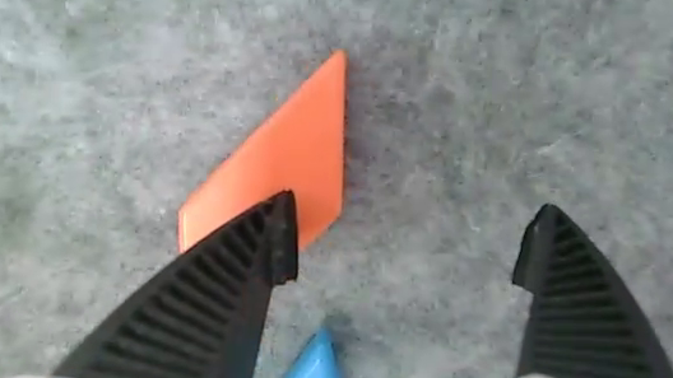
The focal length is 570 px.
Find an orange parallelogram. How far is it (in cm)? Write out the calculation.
Location: (278, 152)
Edge pixels: (247, 137), (331, 222)
Size in pixels = sqrt((331 - 247)**2 + (222 - 137)**2) = 120 px
Real size ~ 2.6 cm
Distance from the camera = focal length * real size / size in pixels = 570 * 2.6 / 120 = 12.3 cm
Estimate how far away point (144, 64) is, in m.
0.127
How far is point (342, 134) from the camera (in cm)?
12.3
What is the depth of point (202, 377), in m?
0.079
